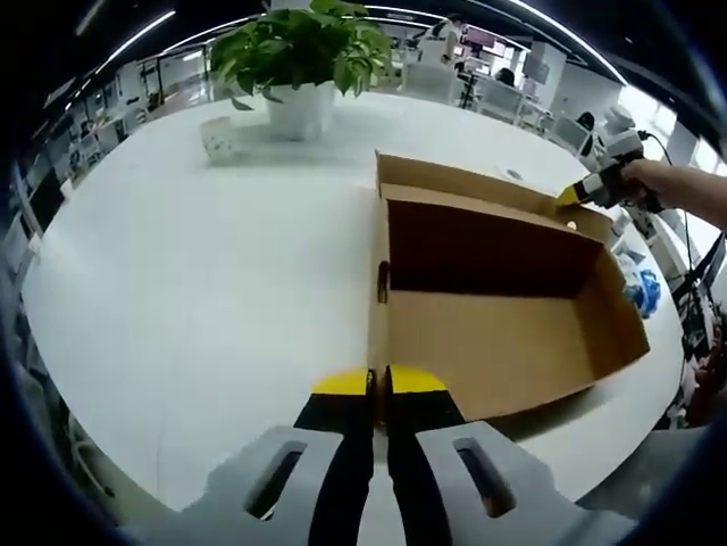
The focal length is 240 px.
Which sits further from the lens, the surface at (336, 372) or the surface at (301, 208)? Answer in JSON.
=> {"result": "surface at (301, 208)"}
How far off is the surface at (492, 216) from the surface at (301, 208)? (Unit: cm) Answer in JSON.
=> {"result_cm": 22.9}
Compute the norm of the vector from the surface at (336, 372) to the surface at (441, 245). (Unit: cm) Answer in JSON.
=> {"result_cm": 14.0}
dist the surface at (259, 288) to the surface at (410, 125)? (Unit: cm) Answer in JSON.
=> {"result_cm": 54.6}
